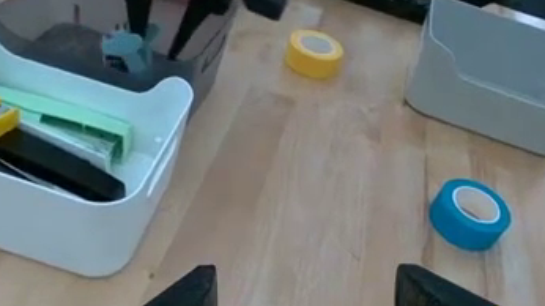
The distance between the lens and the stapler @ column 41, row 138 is 36.0 cm.
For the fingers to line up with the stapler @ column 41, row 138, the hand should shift 16.4 cm left.
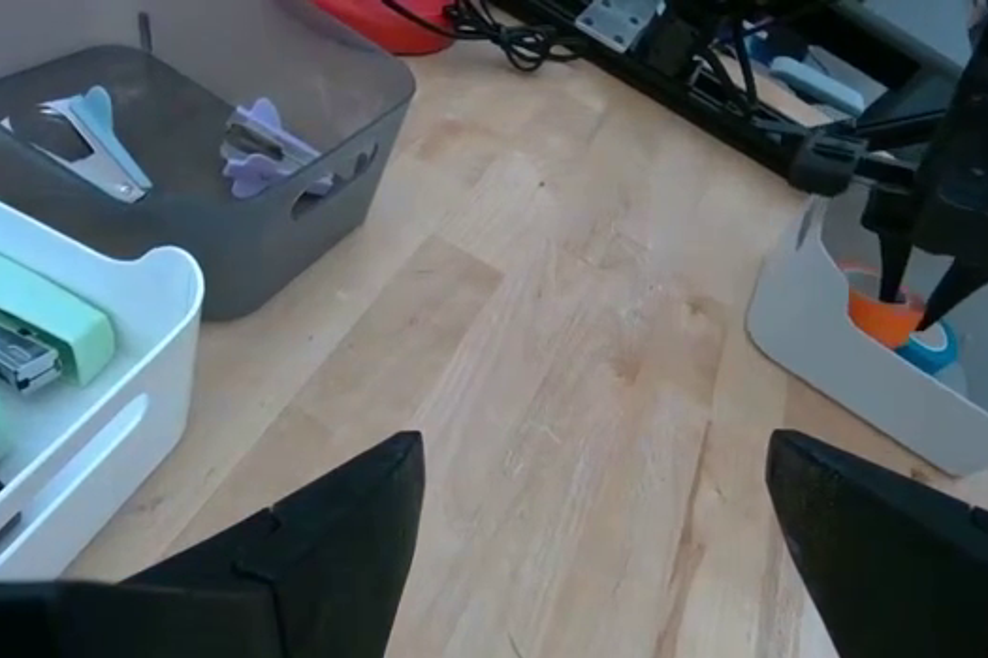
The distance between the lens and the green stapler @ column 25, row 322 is 20.9 cm.
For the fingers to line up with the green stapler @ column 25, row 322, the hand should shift 18.8 cm left.
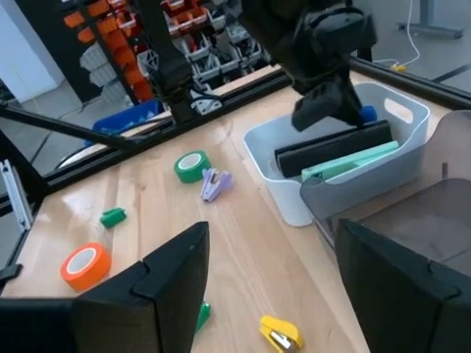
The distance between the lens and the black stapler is 40.3 cm.
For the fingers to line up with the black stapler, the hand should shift 10.5 cm right.
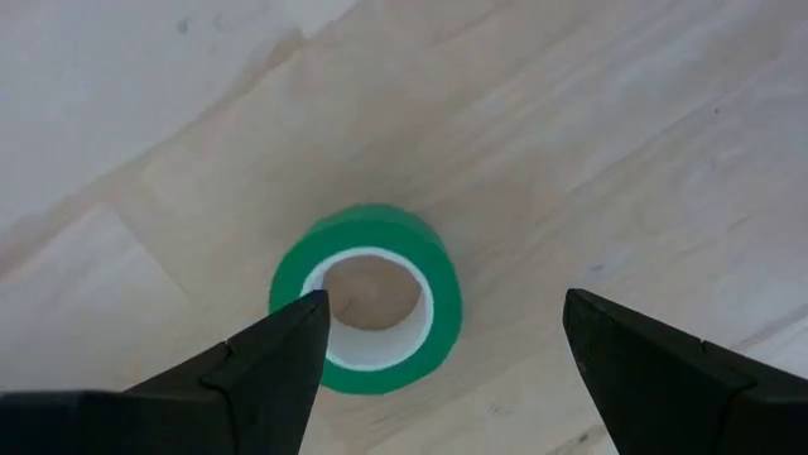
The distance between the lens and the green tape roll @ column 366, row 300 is 15.9 cm.
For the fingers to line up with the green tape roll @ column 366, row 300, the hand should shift 2.6 cm left.
